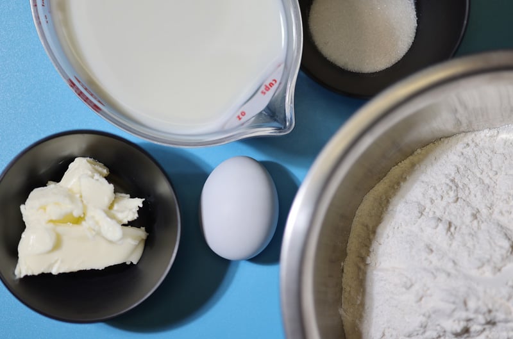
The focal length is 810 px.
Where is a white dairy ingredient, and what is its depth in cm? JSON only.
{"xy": [79, 224], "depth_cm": 44.7}
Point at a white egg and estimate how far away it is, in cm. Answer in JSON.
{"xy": [238, 209], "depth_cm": 44.7}
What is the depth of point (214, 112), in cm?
43.6
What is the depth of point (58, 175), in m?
0.468
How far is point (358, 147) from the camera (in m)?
0.383
